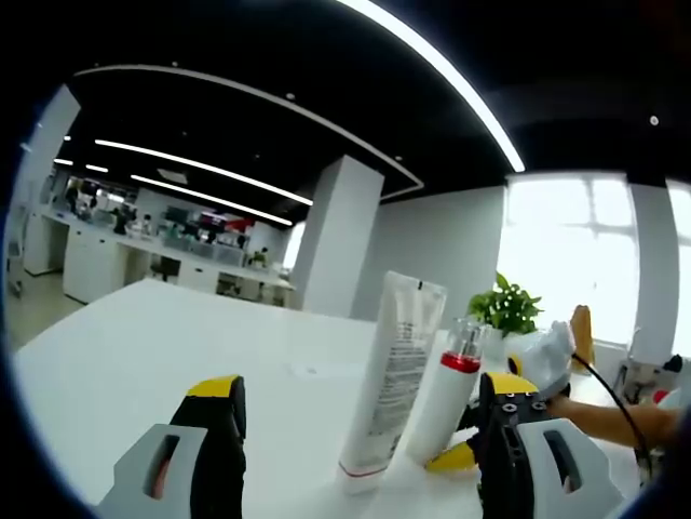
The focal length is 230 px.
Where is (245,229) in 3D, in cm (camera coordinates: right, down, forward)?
(-250.2, -97.4, 465.5)

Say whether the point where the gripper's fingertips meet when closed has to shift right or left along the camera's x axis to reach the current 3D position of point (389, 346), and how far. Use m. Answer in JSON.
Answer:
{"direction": "right", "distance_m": 0.021}

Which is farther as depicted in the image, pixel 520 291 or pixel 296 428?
pixel 520 291

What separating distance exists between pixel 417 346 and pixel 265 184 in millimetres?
4756

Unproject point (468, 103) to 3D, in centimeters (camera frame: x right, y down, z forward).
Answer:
(90.8, -139.0, 132.6)

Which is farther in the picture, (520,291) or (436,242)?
(436,242)

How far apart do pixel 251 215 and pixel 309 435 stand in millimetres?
5305

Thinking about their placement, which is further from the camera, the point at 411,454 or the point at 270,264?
the point at 270,264

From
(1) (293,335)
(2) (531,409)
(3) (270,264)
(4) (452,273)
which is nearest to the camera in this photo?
(2) (531,409)

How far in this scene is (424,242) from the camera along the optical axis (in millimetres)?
3181

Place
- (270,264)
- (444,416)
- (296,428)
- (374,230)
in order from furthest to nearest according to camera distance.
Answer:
(270,264) → (374,230) → (296,428) → (444,416)

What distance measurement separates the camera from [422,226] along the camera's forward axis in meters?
3.27

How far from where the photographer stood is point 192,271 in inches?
67.52

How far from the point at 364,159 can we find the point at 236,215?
321.8 centimetres

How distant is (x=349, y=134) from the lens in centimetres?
241.6

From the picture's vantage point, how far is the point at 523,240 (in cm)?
203.9

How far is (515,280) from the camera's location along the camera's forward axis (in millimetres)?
2032

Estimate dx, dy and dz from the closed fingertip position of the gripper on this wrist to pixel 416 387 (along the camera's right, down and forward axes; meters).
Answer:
(0.044, 0.029, 0.017)

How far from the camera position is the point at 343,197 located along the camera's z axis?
287.1 centimetres

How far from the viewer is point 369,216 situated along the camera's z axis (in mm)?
3116

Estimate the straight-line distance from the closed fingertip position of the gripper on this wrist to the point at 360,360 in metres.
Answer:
0.42

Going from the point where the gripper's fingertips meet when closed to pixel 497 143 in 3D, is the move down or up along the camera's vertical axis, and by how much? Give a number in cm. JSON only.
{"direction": "up", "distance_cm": 130.2}

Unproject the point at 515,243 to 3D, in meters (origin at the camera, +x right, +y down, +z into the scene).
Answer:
(1.778, -0.330, 2.114)

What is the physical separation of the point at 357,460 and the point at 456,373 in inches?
4.63

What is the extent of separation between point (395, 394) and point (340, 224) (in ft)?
9.34

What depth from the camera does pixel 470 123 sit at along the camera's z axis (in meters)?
1.87

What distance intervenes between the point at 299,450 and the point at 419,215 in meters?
3.54
